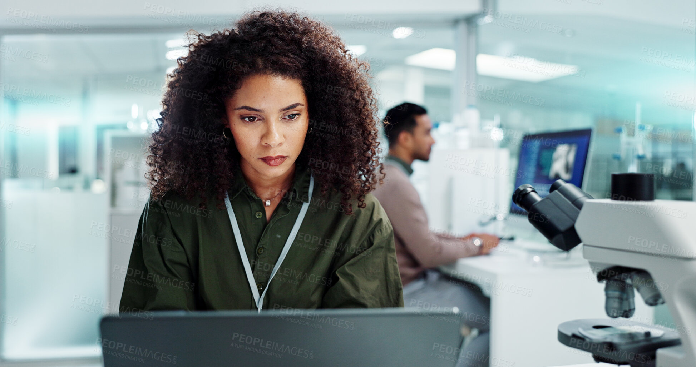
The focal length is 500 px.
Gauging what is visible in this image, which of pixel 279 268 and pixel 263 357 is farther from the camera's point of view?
pixel 279 268

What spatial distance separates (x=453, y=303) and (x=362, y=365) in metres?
1.82

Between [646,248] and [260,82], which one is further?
[260,82]

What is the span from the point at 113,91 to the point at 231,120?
2539 millimetres

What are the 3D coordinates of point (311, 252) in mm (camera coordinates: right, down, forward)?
(-86, 163, 1182)

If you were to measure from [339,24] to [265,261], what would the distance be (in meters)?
2.22

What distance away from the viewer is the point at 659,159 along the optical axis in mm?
2119

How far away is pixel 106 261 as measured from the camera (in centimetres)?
276

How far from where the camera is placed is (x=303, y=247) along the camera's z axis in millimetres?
1182

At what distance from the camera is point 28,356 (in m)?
3.13

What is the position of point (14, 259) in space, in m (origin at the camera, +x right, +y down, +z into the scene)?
(-2.10, 0.48, 3.14)

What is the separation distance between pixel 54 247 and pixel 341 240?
2.73m

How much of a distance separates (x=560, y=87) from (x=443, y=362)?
8.40ft

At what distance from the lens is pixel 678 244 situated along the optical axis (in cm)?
76

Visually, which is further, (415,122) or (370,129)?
(415,122)

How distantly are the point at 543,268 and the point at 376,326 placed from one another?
5.58 ft

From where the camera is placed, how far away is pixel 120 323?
1.89ft

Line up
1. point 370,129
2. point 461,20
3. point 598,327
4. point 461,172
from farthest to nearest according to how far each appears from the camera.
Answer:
point 461,20
point 461,172
point 370,129
point 598,327

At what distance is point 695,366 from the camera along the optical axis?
0.81 m

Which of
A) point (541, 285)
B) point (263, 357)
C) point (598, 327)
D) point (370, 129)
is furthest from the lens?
point (541, 285)

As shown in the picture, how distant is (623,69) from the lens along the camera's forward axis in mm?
2352

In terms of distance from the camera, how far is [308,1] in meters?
2.92

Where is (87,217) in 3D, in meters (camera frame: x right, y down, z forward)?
(-1.64, 0.22, 3.14)
